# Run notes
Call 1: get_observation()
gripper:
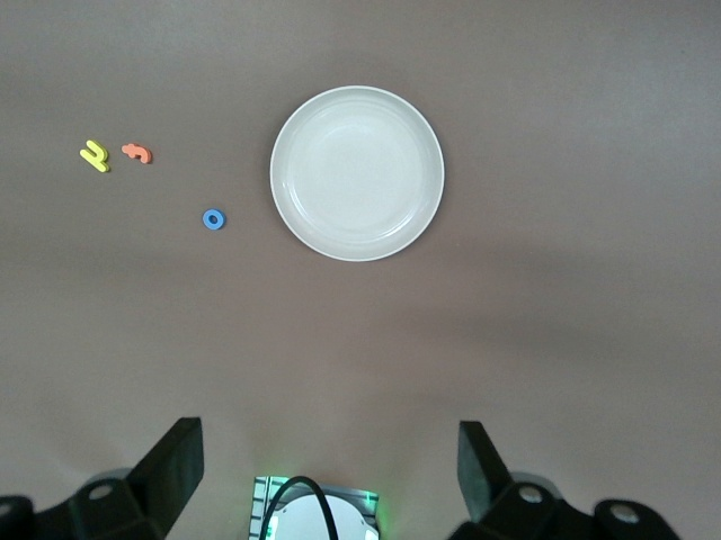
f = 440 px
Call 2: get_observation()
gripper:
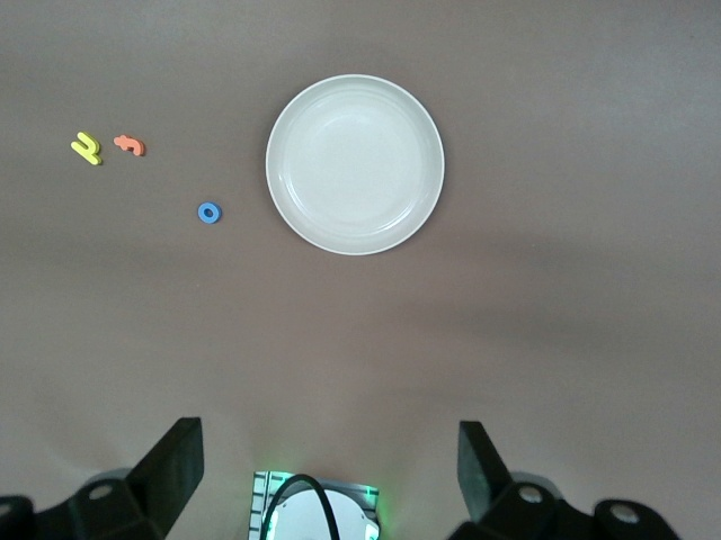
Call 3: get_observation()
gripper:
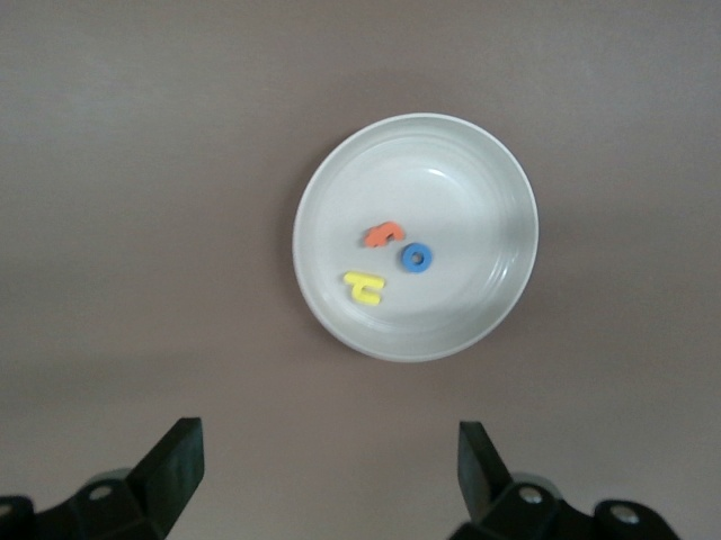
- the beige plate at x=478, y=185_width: 19.9 cm
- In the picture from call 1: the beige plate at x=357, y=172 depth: 51.6 cm
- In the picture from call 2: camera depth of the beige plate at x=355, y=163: 50.3 cm
